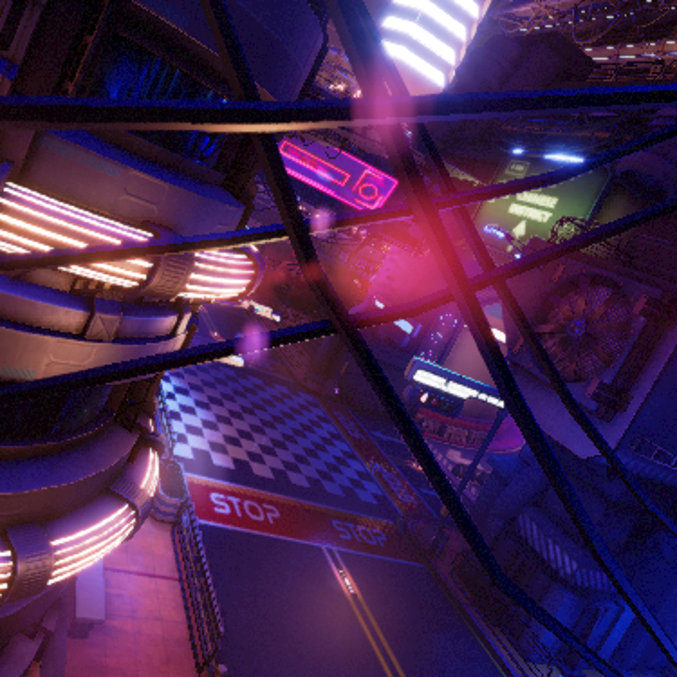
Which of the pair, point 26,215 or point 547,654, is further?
point 547,654

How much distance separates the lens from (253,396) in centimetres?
3199

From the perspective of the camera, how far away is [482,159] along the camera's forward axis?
35.7 metres

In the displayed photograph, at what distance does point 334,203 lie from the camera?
34.0 metres

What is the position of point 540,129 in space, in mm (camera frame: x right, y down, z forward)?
(11425, -12146, 32878)

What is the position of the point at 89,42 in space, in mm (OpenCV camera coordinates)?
(-2800, -3330, 5929)

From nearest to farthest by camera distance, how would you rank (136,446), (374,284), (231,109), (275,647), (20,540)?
1. (231,109)
2. (20,540)
3. (136,446)
4. (275,647)
5. (374,284)

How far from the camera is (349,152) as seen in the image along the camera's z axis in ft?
105

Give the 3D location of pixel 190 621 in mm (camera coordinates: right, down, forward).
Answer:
(-3747, 6894, 14939)

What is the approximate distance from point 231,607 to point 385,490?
1369 centimetres

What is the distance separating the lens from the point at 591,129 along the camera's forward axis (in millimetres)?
27159

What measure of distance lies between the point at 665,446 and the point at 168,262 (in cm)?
1827

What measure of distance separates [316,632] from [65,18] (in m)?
16.7

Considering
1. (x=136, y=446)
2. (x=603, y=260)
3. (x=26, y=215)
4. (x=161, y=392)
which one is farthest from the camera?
(x=161, y=392)

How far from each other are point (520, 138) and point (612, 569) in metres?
37.1

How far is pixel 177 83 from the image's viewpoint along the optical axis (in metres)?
7.26

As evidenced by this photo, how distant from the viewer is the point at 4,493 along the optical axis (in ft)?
25.2

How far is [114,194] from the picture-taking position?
666cm

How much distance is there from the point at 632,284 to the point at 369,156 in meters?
18.2

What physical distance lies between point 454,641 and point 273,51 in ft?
64.4

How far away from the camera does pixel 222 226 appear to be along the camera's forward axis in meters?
8.66

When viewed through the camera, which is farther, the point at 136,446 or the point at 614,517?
the point at 614,517

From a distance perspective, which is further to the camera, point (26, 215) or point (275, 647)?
point (275, 647)
